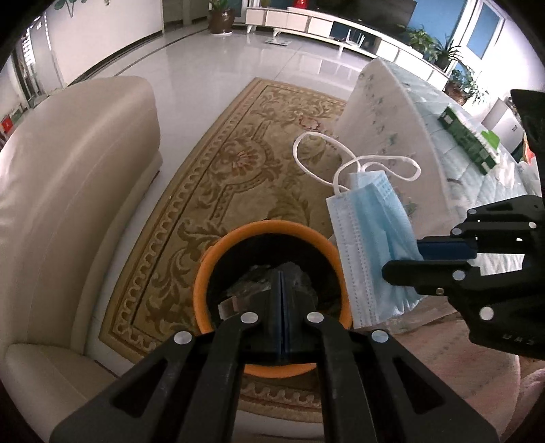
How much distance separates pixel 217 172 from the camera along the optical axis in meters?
0.70

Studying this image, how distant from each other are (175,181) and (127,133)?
29.6 centimetres

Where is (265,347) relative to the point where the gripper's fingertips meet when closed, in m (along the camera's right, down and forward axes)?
(-0.003, 0.008, -0.065)

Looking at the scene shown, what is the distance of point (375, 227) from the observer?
0.11 m

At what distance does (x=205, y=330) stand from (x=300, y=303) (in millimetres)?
231

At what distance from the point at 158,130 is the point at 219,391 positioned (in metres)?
0.68

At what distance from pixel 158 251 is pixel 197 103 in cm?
81.5

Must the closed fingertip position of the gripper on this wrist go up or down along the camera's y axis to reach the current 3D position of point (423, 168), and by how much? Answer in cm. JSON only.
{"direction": "up", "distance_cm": 11.4}

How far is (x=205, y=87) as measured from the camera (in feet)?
3.30

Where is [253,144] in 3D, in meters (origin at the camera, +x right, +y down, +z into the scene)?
(-0.081, -0.326, 0.785)

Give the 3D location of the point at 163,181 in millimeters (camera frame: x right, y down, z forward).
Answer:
(-399, -164, 667)

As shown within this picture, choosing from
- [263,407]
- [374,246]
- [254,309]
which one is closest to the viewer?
[254,309]

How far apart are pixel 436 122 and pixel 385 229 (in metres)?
0.31

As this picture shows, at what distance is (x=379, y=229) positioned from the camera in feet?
0.35

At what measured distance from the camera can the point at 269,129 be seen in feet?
2.76

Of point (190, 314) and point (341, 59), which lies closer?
point (190, 314)

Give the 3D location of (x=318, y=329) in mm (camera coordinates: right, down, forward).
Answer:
(17, 38, 70)

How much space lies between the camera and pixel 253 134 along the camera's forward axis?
2.672 ft

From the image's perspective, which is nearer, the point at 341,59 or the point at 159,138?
the point at 159,138

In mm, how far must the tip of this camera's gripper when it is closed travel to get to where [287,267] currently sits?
317

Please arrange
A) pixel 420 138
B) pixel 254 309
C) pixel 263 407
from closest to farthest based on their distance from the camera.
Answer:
pixel 254 309, pixel 420 138, pixel 263 407

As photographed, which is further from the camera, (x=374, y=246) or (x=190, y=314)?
(x=190, y=314)

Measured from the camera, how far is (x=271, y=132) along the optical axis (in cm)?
83.1

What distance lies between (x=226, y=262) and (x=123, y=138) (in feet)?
1.28

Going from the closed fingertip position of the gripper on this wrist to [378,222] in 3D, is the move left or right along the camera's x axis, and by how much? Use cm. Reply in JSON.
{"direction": "right", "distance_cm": 5.8}

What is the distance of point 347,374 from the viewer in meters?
0.05

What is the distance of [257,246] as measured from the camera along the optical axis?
0.38 meters
